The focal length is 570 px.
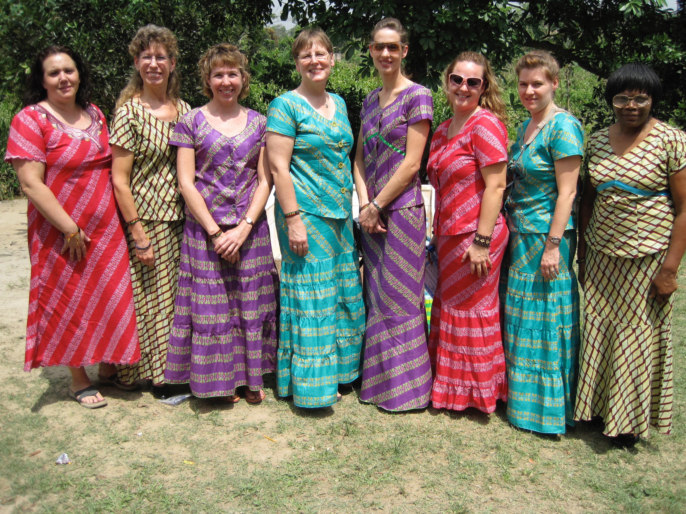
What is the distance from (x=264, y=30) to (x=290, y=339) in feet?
18.9

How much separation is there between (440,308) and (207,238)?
1.48 metres

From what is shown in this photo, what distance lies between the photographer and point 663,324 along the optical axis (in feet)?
9.95

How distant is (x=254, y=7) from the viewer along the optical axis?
20.4 ft

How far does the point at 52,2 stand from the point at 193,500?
5.46m

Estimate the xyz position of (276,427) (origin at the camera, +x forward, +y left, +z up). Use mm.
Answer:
(3414, 400, -1020)

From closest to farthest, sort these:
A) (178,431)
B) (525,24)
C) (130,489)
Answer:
1. (130,489)
2. (178,431)
3. (525,24)

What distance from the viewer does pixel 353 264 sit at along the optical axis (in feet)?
11.8

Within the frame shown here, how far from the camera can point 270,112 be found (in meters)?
3.25

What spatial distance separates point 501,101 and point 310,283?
154cm

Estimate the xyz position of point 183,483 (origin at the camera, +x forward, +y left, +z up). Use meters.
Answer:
(2.89, 0.81, -1.15)

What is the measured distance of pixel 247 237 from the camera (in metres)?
3.46

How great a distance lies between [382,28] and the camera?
3.20 m

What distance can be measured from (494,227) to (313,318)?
1.19m

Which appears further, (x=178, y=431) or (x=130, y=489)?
(x=178, y=431)

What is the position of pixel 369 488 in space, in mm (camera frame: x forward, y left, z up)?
(2842, -131, -1154)

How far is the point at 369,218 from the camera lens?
3.39 m

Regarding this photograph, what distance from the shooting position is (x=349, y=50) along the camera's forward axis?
488 centimetres

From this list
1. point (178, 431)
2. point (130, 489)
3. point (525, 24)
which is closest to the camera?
point (130, 489)

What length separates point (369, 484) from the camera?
9.41 ft

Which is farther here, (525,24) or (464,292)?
(525,24)

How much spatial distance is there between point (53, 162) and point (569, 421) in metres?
3.35
